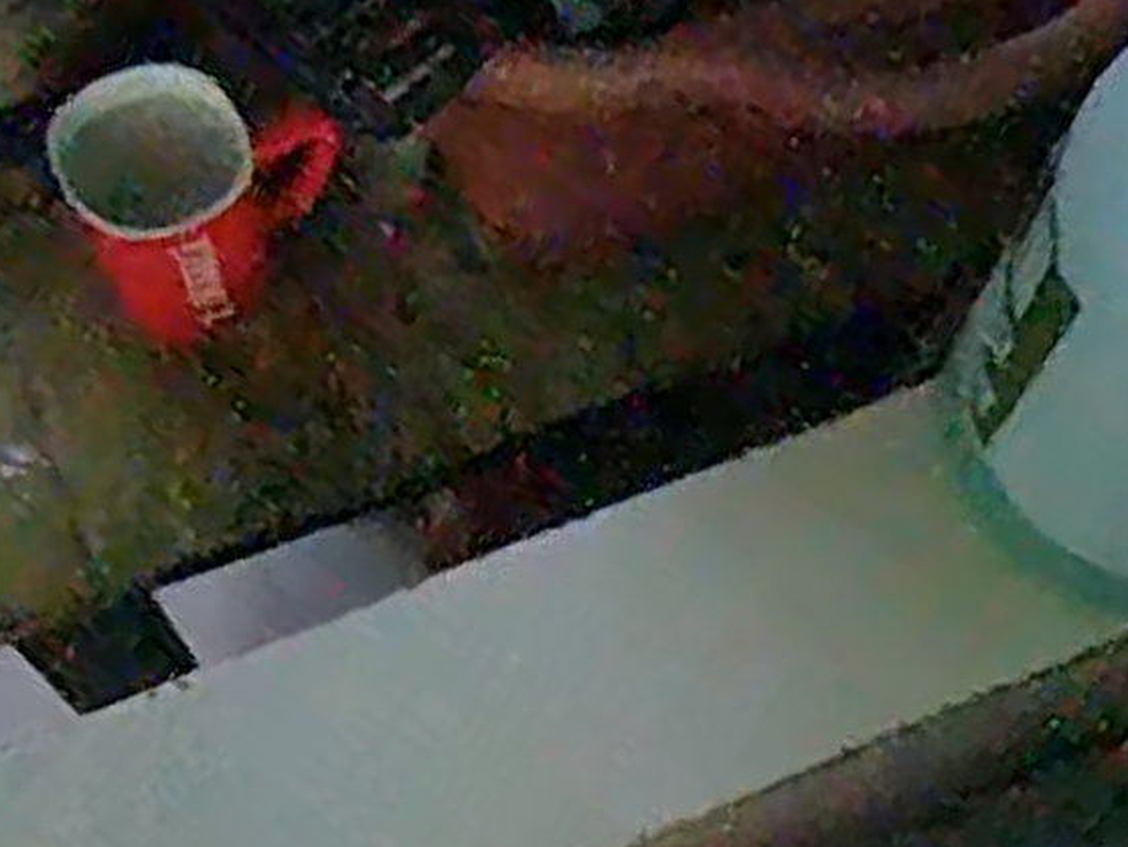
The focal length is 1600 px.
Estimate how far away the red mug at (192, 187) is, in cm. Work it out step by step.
Opposite edges: (46, 156), (340, 156)
Physical size ≈ 11.8 cm
Size in pixels = 340 - 46 = 294 px
Depth = focal length × physical size / size in pixels = 1600 × 11.8 / 294 = 64.2 cm
